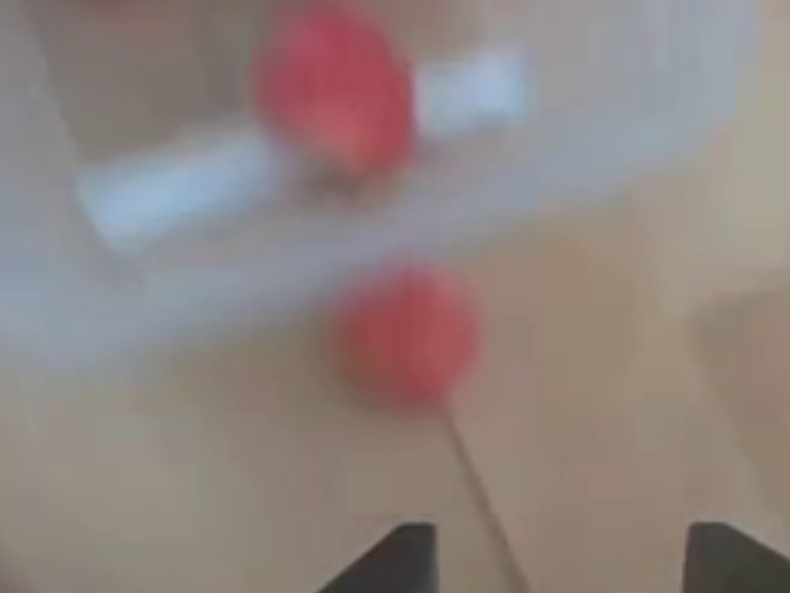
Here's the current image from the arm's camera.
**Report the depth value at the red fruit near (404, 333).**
Around 6.5 in.

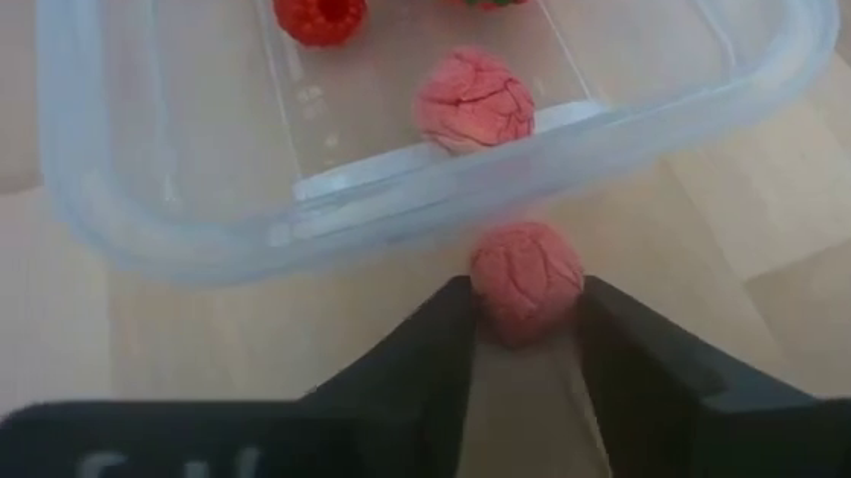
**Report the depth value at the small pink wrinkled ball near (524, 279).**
Around 3.8 in.

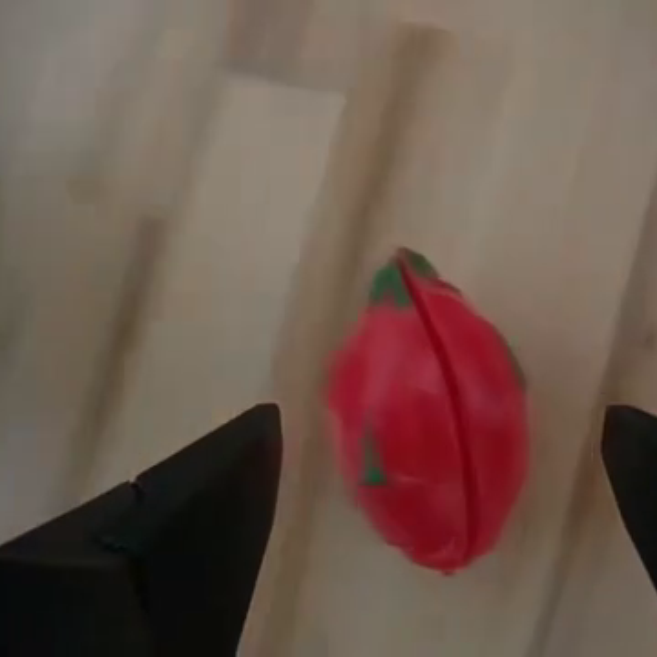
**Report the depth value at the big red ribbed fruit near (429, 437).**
Around 5.0 in.

